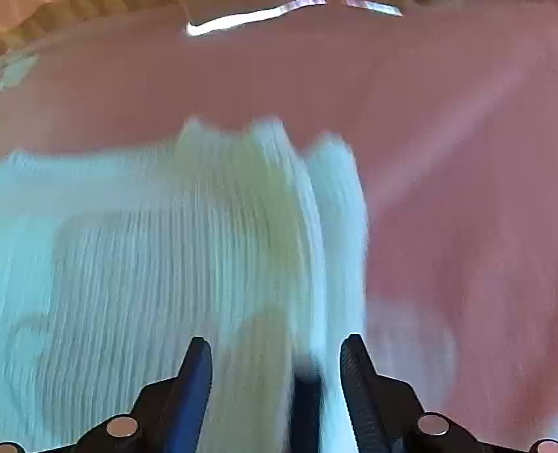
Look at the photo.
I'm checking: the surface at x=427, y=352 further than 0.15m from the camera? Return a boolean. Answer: true
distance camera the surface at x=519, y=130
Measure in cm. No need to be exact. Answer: approximately 28cm
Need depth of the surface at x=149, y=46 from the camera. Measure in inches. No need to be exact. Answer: approximately 18in
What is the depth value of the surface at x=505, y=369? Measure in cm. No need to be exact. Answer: approximately 19cm
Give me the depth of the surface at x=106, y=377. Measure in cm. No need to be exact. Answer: approximately 20cm
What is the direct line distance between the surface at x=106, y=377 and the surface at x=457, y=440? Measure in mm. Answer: approximately 193mm
